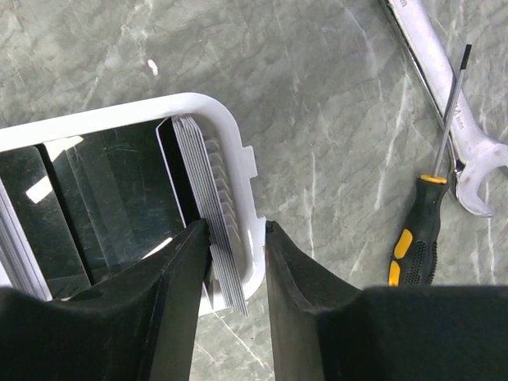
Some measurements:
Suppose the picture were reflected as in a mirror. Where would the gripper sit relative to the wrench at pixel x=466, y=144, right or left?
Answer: right
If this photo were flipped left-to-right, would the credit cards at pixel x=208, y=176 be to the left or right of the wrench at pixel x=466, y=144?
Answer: right
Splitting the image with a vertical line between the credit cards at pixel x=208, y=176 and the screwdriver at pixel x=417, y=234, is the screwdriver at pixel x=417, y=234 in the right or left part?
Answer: right
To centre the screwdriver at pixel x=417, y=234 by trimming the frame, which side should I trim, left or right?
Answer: left
